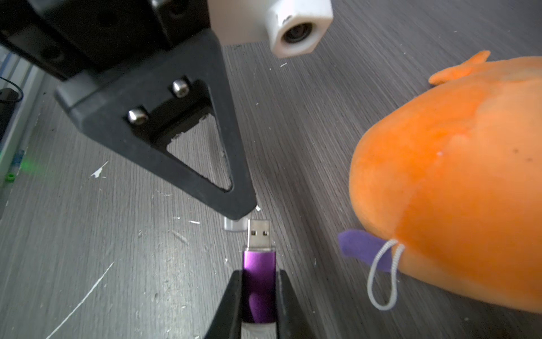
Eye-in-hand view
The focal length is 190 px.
| the usb drive @ (258, 258) camera range (m) | 0.09 |
